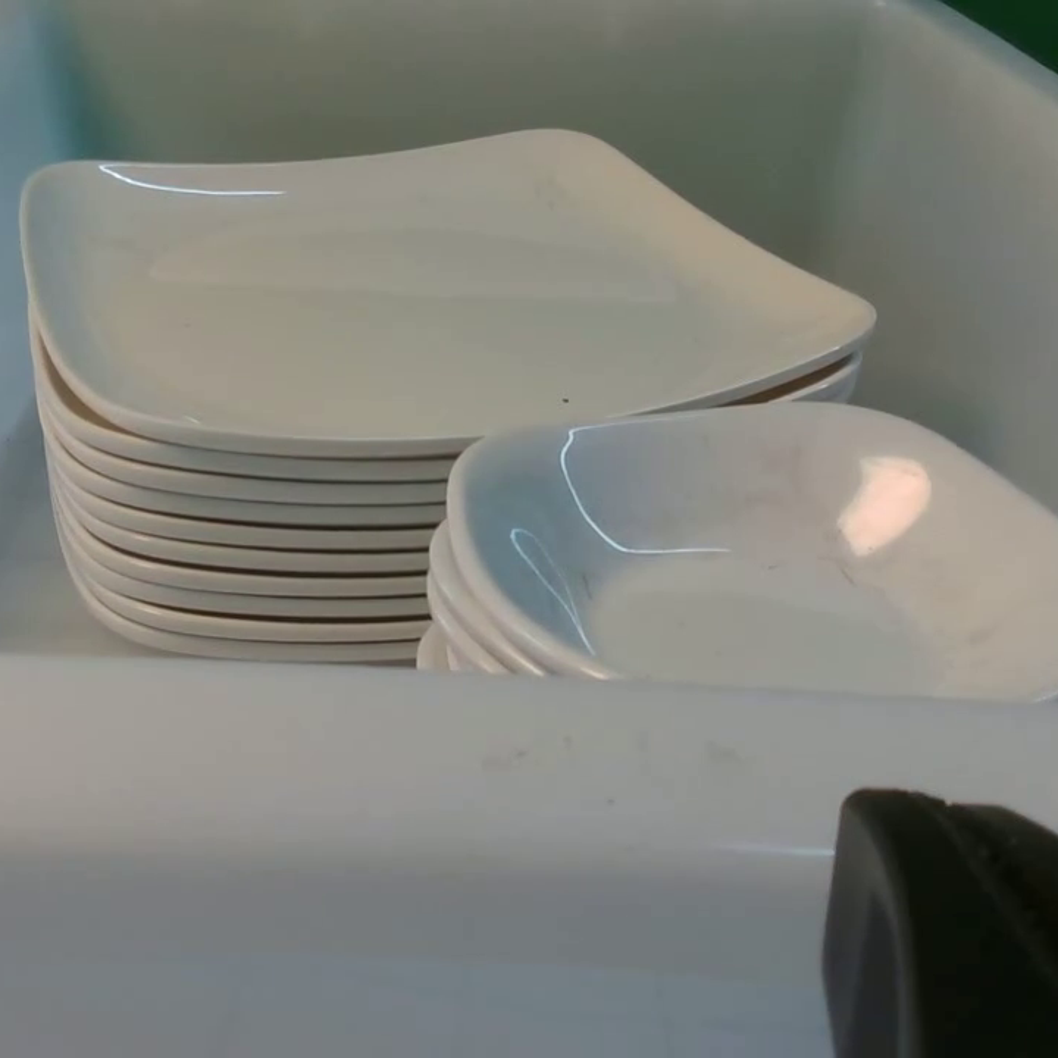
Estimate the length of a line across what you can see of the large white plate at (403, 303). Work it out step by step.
Real size ≈ 24.6 cm
Edges: (40, 323), (801, 271)
Size in the image = √((801 − 40)² + (323 − 271)²) = 763 px
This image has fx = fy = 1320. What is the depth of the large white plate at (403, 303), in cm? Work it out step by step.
Depth = focal length × real size ÷ size in the image = 1320 × 24.6 ÷ 763 = 42.6 cm
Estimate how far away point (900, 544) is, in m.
0.29
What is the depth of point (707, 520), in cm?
31.6
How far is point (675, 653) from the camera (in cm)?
28.7
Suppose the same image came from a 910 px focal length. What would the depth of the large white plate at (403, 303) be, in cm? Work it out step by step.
Depth = focal length × real size ÷ size in the image = 910 × 24.6 ÷ 763 = 29.3 cm
